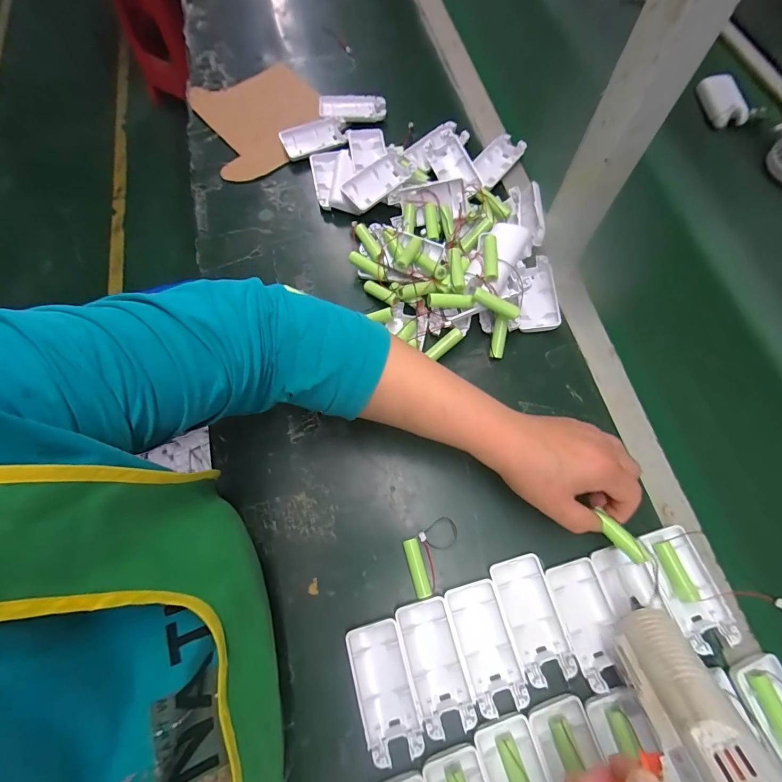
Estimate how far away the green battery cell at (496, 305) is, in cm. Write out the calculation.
Edge pixels: (473, 292), (518, 316)
Physical span ≈ 5.2 cm
Span in the image = √((518 − 473)² + (316 − 292)²) = 51 px
Focal length ≈ 380 px
Depth = focal length × physical span / span in the image = 380 × 5.2 / 51 = 38.7 cm
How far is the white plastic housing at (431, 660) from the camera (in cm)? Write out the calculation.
Edge pixels: (408, 605), (444, 738)
Physical span ≈ 11.5 cm
Span in the image = √((444 − 408)² + (738 − 605)²) = 138 px
Depth = focal length × physical span / span in the image = 380 × 11.5 / 138 = 31.7 cm
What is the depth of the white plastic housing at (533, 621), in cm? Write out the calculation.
Edge pixels: (500, 562), (546, 687)
Physical span ≈ 11.5 cm
Span in the image = √((546 − 500)² + (687 − 562)²) = 133 px
Depth = focal length × physical span / span in the image = 380 × 11.5 / 133 = 32.9 cm
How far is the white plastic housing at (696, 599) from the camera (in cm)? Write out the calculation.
Edge pixels: (645, 535), (713, 655)
Physical span ≈ 12.0 cm
Span in the image = √((713 − 645)² + (655 − 535)²) = 138 px
Depth = focal length × physical span / span in the image = 380 × 12.0 / 138 = 33.0 cm
